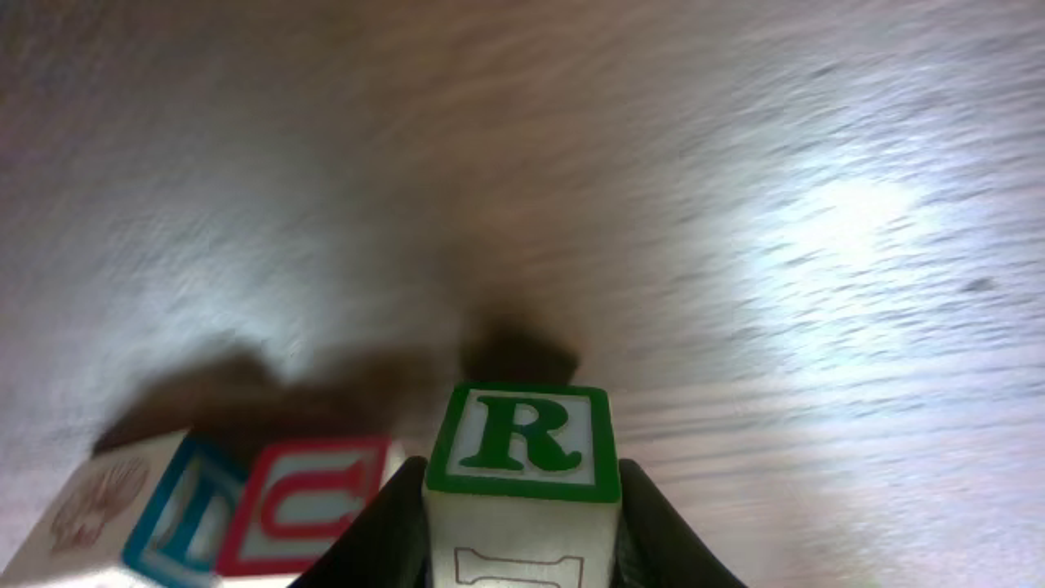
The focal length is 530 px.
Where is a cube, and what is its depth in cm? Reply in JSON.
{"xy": [524, 474], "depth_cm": 7.9}
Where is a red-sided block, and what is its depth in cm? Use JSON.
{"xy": [317, 476], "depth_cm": 10.5}
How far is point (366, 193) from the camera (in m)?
0.081
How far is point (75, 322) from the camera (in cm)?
9.6
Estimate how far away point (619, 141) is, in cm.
7.7
